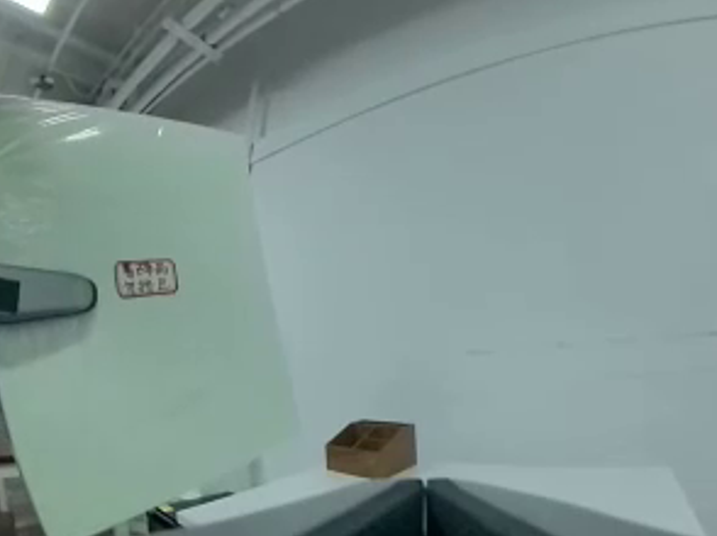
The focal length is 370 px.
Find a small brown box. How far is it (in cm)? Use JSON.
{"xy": [374, 451], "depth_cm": 86.6}
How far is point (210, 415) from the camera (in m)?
0.292
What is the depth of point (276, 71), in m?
1.980
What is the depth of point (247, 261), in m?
0.351
